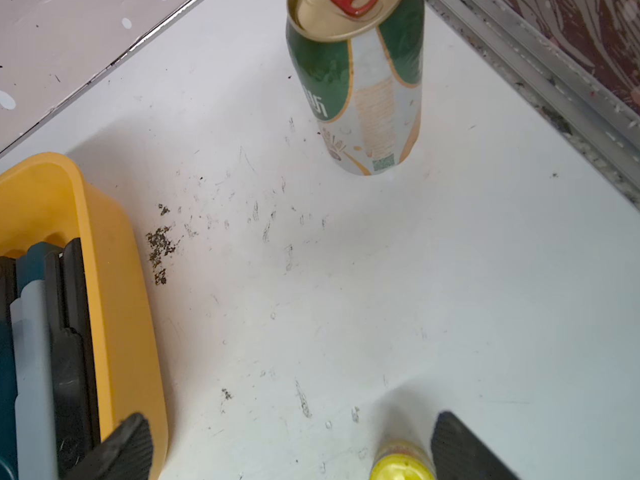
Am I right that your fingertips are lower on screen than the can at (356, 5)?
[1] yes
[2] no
1
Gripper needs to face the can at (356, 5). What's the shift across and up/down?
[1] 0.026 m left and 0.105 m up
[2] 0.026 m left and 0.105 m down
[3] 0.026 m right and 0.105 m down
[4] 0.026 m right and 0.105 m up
4
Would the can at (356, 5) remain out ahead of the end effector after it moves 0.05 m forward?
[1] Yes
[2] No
1
